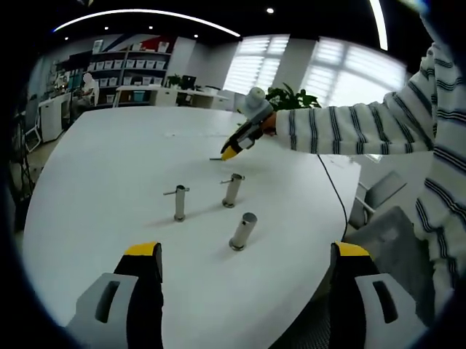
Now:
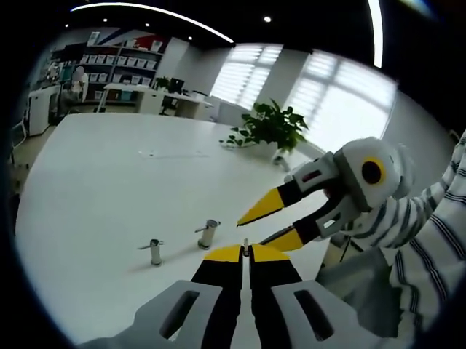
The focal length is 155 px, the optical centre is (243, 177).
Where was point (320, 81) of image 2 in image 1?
[330, 67]
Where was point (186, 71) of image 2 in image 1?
[197, 68]
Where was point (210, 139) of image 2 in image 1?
[228, 122]
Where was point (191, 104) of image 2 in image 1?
[206, 98]
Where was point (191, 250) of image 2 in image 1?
[216, 208]
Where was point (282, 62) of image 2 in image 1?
[290, 52]
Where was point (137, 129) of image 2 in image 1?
[157, 116]
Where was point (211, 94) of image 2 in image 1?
[224, 88]
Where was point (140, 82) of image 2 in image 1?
[151, 82]
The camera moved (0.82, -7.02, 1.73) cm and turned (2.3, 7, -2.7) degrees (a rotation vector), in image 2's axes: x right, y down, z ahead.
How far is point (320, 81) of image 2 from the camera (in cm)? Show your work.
Match in image 1: (330, 67)
Lens distortion: too large to triangulate
Depth by eye ≈ 202.5 cm
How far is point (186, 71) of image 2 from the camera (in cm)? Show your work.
Match in image 1: (197, 68)
Lens distortion: too large to triangulate
Depth by eye ≈ 418.4 cm
